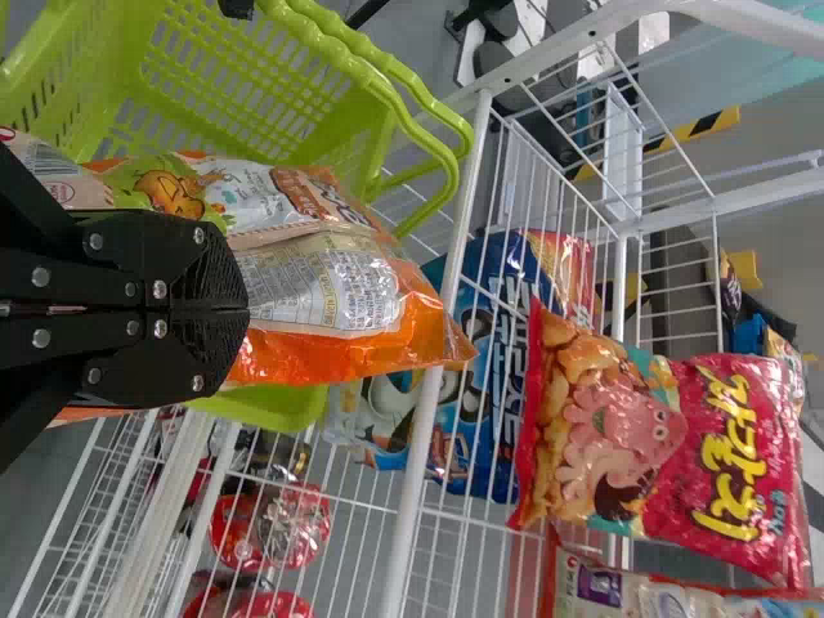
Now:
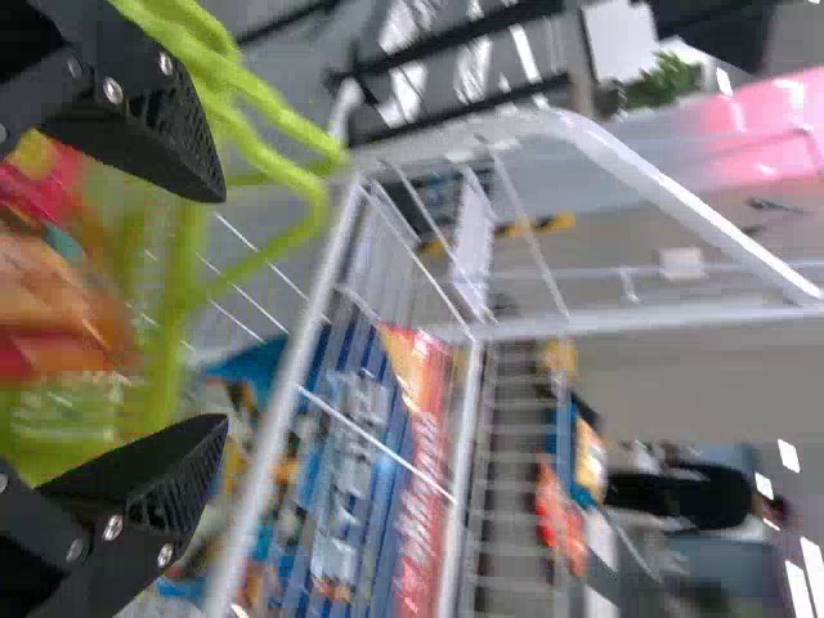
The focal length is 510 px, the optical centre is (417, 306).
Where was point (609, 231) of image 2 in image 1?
[788, 117]
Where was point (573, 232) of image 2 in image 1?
[736, 127]
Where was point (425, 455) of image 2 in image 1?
hidden
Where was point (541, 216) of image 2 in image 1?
[699, 118]
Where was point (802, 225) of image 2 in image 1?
out of view
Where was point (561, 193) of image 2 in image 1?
[722, 87]
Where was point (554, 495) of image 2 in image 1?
hidden
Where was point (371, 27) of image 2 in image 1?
out of view
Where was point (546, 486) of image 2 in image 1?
hidden
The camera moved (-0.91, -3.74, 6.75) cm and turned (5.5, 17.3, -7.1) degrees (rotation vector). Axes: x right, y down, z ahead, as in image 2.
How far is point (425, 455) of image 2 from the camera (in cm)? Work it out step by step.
In image 1: hidden, so can't triangulate
Depth ≈ 46.1 cm
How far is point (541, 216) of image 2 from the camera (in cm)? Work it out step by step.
In image 1: (699, 118)
Lens distortion: small
With the camera's turn undone = (699, 118) rotated by (-5.5, -17.3, 7.1) degrees = (533, 212)
Shift in x = 533 − 541 = -8 px, too small to triangulate
Depth ≈ 215.0 cm
